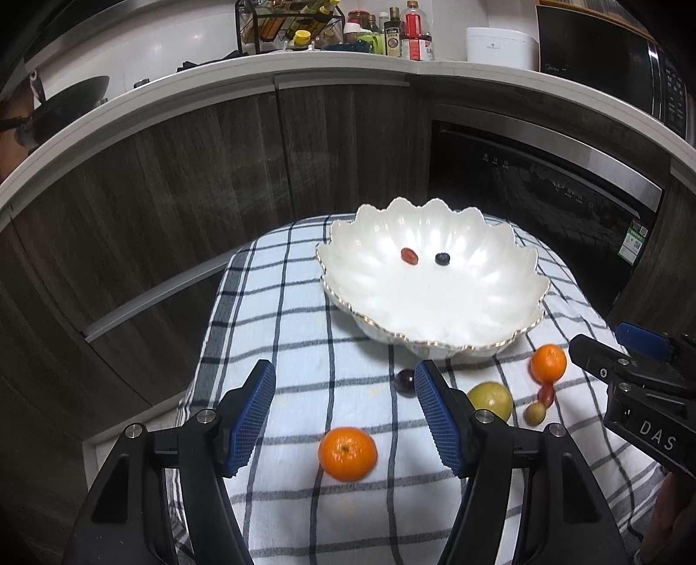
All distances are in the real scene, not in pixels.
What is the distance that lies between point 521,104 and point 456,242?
0.37m

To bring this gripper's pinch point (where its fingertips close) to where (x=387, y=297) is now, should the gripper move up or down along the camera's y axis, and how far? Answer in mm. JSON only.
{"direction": "up", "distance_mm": 33}

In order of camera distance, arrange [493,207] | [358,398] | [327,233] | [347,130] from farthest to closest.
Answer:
[493,207], [347,130], [327,233], [358,398]

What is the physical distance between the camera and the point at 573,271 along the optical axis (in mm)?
432

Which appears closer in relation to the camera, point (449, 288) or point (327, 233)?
point (449, 288)

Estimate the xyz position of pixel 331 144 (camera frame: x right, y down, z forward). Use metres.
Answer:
(-0.029, -0.332, 0.519)

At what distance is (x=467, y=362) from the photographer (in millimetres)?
260

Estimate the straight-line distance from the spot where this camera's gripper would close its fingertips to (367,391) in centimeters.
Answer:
13.1

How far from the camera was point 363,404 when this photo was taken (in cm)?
23.6

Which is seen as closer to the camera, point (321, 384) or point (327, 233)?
point (321, 384)

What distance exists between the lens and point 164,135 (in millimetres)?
317

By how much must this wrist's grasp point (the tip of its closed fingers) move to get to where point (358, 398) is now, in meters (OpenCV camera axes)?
(0.013, 0.062, 0.111)

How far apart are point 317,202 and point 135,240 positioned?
40.6 cm

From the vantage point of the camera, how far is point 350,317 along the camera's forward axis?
31.6 cm

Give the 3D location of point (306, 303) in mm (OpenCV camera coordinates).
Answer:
(-48, 9, 334)

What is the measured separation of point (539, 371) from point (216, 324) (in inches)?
14.87

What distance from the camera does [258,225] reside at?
538mm

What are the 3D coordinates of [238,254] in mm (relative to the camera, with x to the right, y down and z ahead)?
(-180, -71, 425)

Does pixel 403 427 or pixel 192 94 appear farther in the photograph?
pixel 192 94

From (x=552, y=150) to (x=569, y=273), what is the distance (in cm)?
25.1

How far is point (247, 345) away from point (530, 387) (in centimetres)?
31.8

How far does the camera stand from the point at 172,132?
0.32 metres

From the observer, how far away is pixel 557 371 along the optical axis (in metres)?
0.20

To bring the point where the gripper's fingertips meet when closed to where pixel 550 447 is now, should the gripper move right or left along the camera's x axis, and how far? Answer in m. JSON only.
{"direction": "right", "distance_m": 0.063}

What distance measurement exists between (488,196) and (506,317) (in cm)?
41.7

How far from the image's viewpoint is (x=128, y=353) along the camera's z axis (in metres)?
0.48

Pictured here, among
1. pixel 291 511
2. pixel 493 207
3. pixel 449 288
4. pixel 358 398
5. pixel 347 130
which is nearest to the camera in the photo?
pixel 291 511
